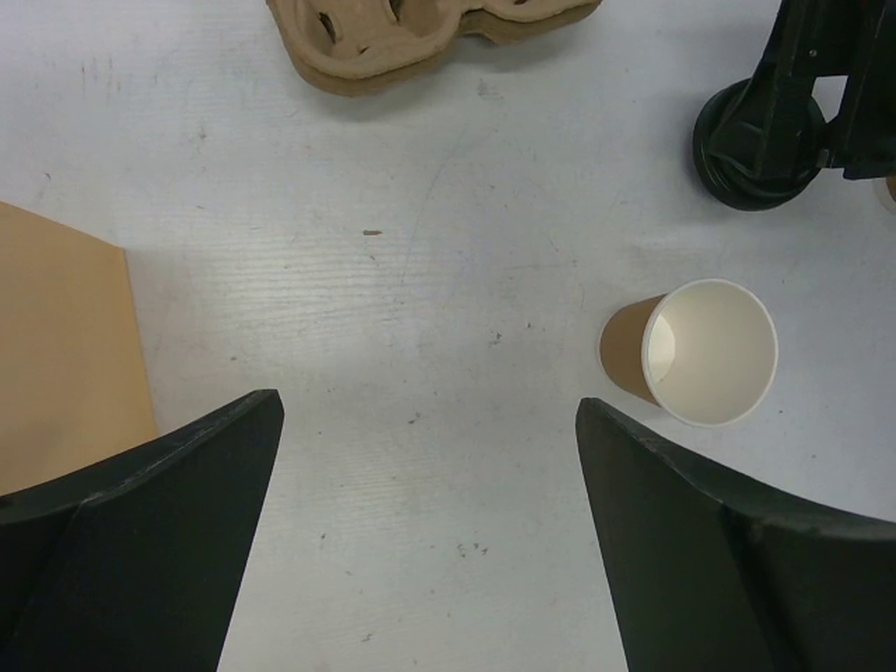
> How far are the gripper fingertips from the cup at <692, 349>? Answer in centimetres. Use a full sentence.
The distance separating the cup at <692, 349> from the fingertips is 31.5 centimeters.
